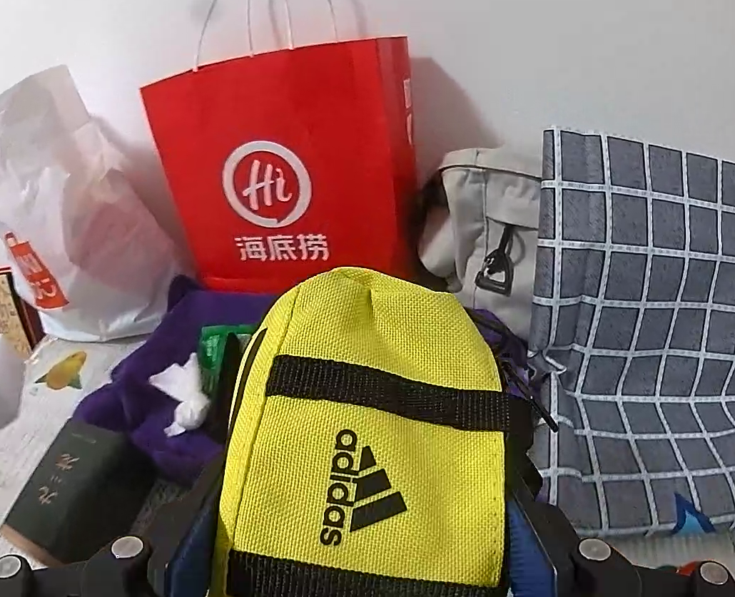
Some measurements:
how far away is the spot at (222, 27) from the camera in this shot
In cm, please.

40.5 centimetres

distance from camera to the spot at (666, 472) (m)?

0.247 metres

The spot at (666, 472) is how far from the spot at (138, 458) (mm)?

399 millimetres

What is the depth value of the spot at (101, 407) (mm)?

334 millimetres

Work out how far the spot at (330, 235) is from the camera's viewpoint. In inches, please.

15.6 inches

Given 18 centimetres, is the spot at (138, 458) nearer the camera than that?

No

